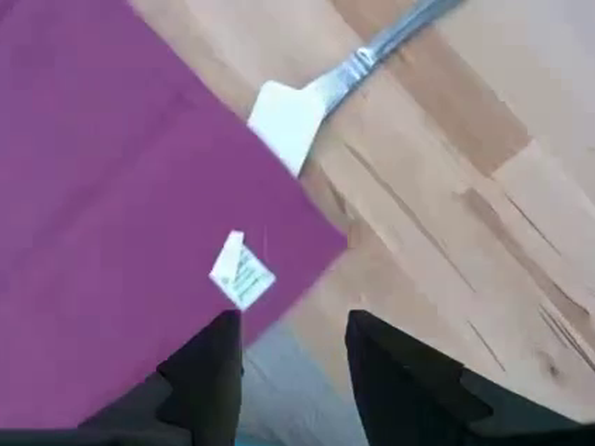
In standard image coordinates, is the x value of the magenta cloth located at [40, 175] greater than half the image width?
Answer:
No
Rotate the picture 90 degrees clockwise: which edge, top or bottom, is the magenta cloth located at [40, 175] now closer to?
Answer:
Top
